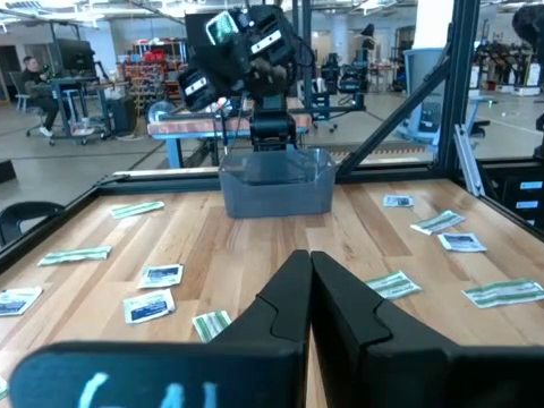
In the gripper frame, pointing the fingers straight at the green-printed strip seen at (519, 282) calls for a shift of 0.261m right and 0.167m down.
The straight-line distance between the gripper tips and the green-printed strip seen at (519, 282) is 0.409m.
